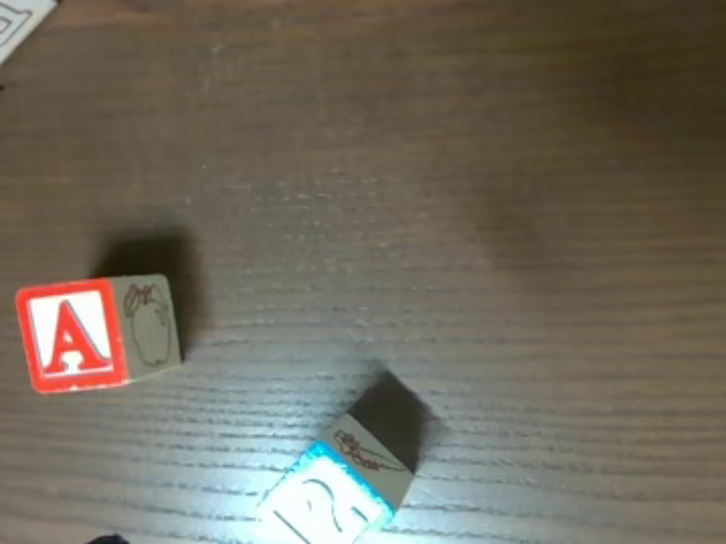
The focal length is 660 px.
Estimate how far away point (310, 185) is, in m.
0.195
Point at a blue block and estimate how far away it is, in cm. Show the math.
Position in the image: (340, 480)
Edge pixels: (296, 539), (385, 446)
Span in the image = sqrt((385 - 296)^2 + (539 - 446)^2) = 129 px
Physical span: about 3.7 cm
Depth = focal length * physical span / span in the image = 660 * 3.7 / 129 = 18.9 cm
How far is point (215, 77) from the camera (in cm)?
19.4
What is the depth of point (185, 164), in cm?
19.9
